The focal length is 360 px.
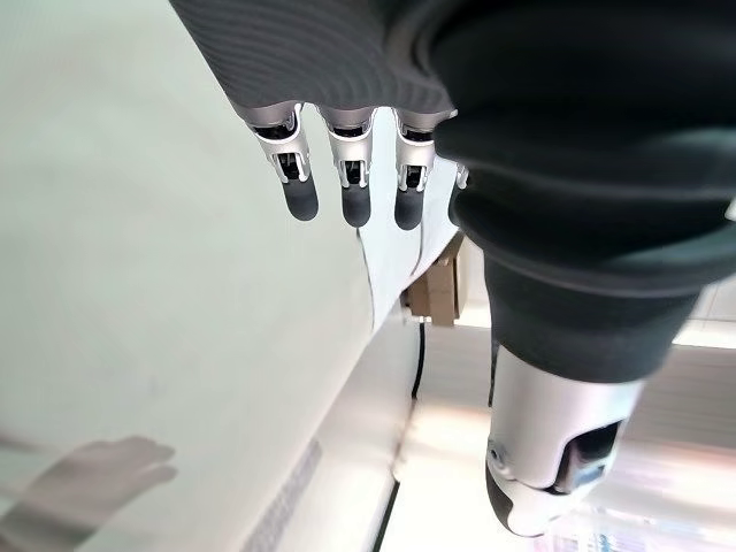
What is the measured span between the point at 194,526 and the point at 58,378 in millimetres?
226

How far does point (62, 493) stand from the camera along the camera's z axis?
0.301 meters

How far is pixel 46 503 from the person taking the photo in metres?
0.301

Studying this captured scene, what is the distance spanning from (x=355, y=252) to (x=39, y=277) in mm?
430

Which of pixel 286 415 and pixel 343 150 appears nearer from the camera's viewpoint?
pixel 343 150

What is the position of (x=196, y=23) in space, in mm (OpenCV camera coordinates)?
(-34, -51, 65)

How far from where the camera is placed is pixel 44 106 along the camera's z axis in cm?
22.7

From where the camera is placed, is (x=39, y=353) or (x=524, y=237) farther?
(x=39, y=353)

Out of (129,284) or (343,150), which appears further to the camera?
(129,284)

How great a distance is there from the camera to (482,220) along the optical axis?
0.200ft

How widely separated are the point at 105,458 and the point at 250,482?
0.180 meters

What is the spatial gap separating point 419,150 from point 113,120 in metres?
0.259

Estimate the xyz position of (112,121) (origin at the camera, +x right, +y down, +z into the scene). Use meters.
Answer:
(-0.197, -0.131, 0.260)

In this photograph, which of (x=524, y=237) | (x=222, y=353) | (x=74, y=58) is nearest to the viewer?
(x=524, y=237)

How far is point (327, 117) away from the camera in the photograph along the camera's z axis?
0.105m

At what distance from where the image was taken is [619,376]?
6.1 cm

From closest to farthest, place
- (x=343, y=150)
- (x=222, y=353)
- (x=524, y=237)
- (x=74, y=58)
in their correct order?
(x=524, y=237)
(x=343, y=150)
(x=74, y=58)
(x=222, y=353)

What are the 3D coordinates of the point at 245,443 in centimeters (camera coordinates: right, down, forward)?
(-15.9, 17.0, 42.0)

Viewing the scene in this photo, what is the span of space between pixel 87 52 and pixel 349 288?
0.425 meters

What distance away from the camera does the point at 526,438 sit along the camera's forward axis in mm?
77

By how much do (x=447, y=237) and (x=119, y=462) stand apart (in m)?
1.138

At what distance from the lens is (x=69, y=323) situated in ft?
0.859

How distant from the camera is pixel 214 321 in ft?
1.180
